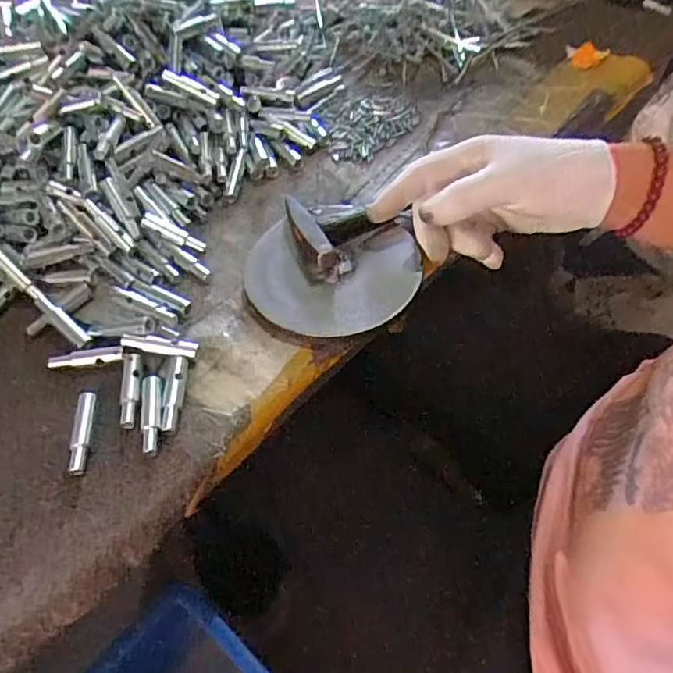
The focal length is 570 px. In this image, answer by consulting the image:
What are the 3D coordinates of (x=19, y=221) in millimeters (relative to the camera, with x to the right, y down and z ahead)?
(-238, -86, 429)

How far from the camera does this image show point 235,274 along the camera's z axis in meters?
0.424

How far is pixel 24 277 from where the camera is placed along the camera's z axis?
417 millimetres

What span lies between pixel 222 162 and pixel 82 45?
0.141 m

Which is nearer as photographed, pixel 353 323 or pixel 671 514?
pixel 671 514

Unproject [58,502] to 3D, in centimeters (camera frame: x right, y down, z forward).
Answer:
(-16.0, 9.6, 32.9)

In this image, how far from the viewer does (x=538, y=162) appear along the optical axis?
0.374 m

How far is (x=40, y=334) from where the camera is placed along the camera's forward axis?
398 millimetres

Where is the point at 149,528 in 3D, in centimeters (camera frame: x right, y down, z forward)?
(-10.6, 10.9, 32.4)

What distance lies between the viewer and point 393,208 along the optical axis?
0.412 metres

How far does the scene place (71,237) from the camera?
0.428 meters

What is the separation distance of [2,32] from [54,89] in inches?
3.17

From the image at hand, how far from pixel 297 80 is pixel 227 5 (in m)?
0.106

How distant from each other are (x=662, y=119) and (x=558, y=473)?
1.505ft

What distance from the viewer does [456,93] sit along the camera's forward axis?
0.555 meters

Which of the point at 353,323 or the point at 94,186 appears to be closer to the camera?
the point at 353,323

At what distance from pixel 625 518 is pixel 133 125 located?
451mm

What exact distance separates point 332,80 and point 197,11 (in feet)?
0.462

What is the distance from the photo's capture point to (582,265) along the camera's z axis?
2.647 ft

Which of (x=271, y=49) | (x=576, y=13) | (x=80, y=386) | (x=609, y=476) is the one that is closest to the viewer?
(x=609, y=476)

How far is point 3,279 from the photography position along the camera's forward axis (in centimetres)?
42.5

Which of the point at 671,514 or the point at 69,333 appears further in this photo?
the point at 69,333

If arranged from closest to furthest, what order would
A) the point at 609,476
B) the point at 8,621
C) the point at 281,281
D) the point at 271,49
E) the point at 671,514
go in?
the point at 671,514
the point at 8,621
the point at 609,476
the point at 281,281
the point at 271,49
